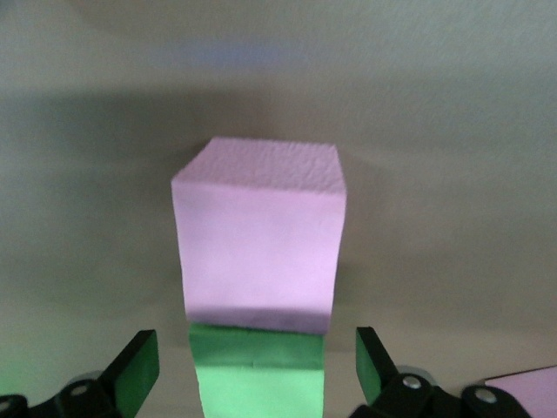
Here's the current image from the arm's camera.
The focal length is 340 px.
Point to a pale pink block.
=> (258, 235)
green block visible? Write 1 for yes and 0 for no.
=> 1
